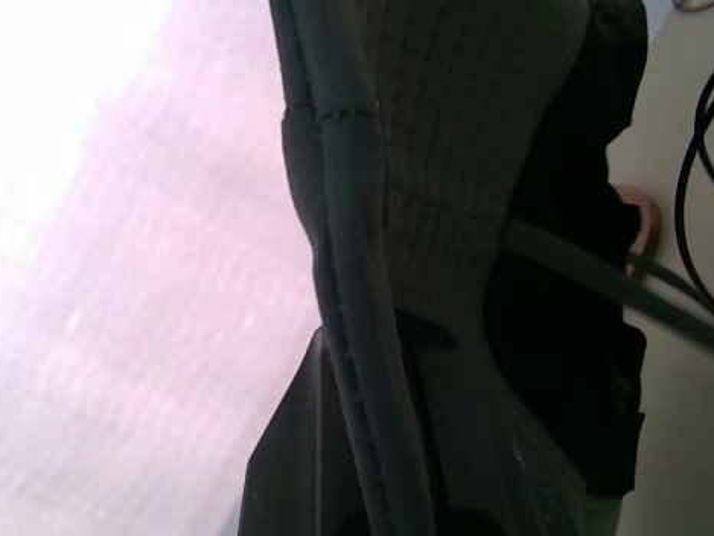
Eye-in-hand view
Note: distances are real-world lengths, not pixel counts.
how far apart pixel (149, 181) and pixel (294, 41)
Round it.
The distance is about 60cm.
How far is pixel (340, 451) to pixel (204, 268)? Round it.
~60cm
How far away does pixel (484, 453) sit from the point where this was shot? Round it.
6cm from the camera.
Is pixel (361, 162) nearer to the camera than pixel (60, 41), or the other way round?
Pixel (361, 162) is the nearer one.
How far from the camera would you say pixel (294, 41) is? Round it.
Its depth is about 6cm.
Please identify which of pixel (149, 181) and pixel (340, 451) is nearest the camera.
Pixel (340, 451) sits closer.
